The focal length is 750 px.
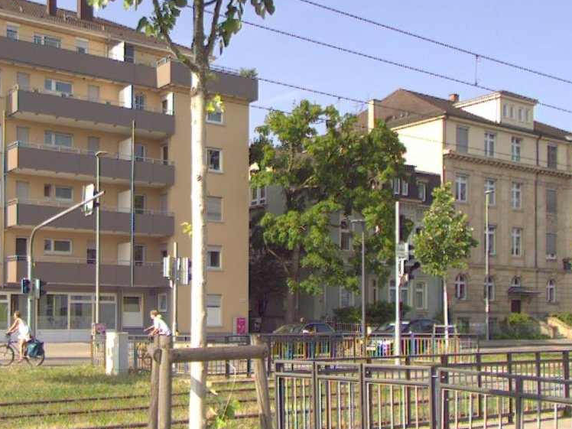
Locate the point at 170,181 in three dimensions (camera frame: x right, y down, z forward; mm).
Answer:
(-6522, -1856, 42577)

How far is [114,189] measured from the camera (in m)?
41.5

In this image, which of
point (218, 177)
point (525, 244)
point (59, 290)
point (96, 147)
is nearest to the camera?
point (96, 147)

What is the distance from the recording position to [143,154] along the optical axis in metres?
43.2

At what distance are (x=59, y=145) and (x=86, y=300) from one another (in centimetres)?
828

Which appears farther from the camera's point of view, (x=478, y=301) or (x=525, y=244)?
(x=525, y=244)

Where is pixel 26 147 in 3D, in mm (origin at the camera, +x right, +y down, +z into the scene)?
(-12932, -3351, 36586)

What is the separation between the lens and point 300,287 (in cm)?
5266

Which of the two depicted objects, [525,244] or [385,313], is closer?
[385,313]

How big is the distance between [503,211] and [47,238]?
135 feet

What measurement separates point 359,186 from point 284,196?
4875 millimetres

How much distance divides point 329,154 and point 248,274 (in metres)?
9.12

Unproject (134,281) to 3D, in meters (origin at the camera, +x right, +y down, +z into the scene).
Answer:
(-8.49, 3.55, 41.98)

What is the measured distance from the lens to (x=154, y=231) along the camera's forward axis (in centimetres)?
4323

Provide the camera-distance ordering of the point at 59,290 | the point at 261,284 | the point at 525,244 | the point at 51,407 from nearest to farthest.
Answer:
the point at 51,407, the point at 59,290, the point at 261,284, the point at 525,244

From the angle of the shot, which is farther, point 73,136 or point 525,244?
point 525,244

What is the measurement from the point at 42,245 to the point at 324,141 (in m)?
17.5

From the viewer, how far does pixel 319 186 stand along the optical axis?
49007mm

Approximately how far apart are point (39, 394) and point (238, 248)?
33383 mm

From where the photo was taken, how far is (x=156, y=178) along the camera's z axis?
4265 centimetres

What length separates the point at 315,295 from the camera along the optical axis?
170 ft

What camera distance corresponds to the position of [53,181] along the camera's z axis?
1567 inches

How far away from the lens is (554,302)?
7114 centimetres
